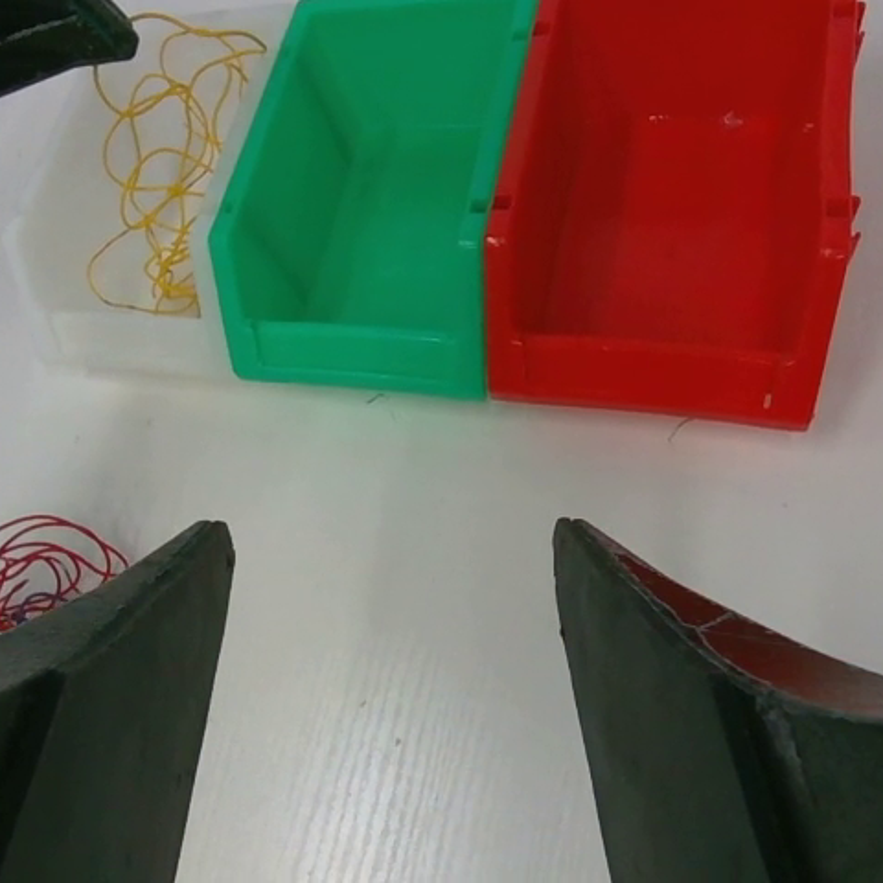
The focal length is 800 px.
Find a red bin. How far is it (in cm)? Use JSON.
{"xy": [672, 238], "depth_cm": 35.8}
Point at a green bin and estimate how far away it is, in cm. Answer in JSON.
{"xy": [348, 234], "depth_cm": 41.5}
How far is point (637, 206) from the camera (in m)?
0.37
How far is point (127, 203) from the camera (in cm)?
44.6
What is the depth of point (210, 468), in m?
0.39
